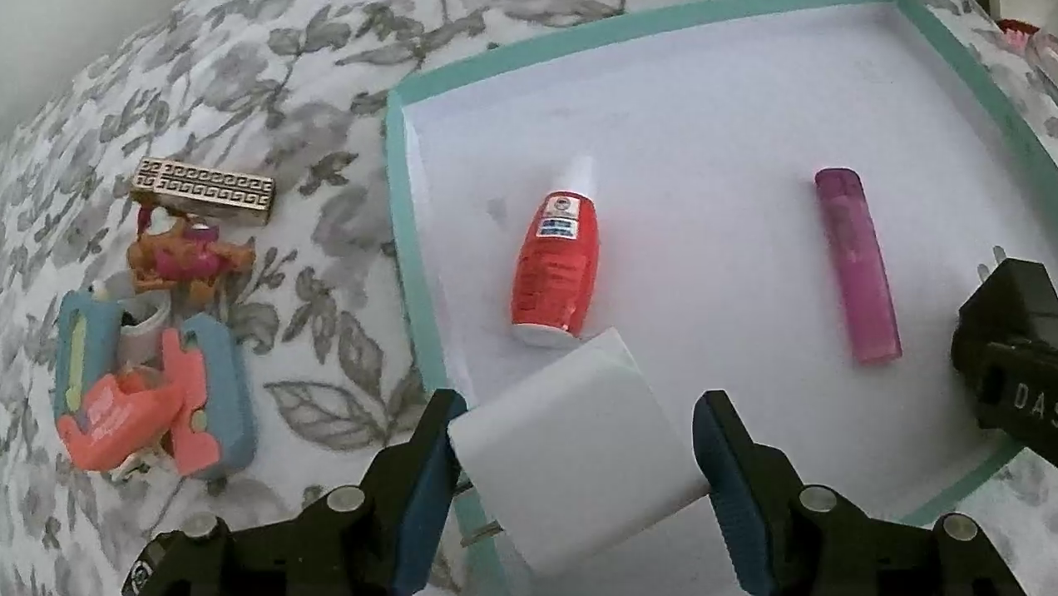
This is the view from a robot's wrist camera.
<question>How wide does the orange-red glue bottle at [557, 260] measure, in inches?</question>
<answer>Looks like 1.0 in.</answer>
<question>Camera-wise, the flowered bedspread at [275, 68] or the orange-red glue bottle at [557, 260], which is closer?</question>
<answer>The orange-red glue bottle is nearer.</answer>
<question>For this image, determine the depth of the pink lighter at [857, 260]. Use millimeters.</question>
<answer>The camera is 172 mm from the pink lighter at [857, 260].</answer>
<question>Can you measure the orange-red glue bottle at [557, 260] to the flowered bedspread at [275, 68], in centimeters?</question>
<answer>It's about 24.8 cm.</answer>
